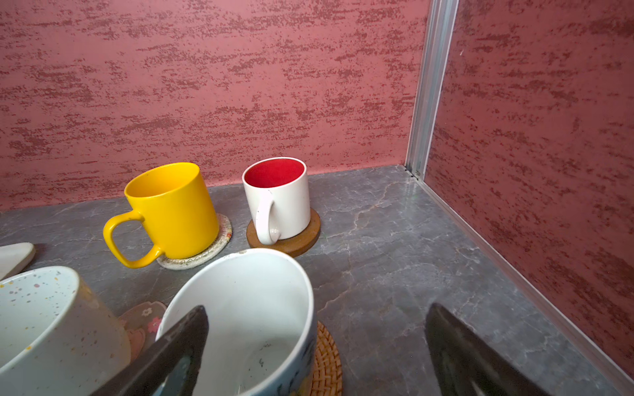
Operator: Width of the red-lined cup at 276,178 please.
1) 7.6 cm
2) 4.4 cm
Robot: 1
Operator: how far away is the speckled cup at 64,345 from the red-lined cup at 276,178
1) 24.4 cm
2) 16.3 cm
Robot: 1
